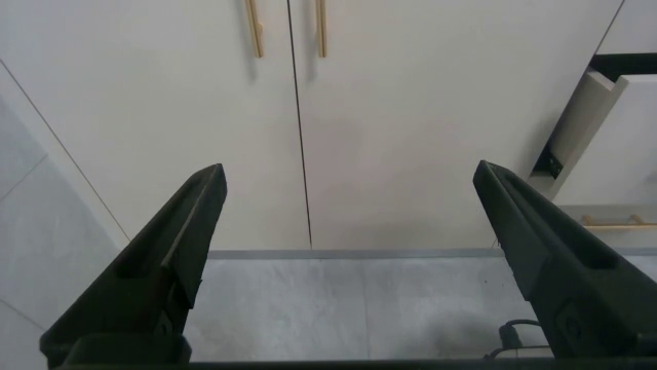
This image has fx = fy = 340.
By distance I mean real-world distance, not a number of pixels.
What's the as-the-crow-flies distance from point (146, 46) to point (519, 320)?
79.0 cm.
What's the as-the-crow-flies distance from the cabinet doors at pixel (298, 113) to point (620, 201)?
59.4 cm.
What's the as-the-crow-flies distance from point (54, 254) to point (336, 69)?
51.3 cm.
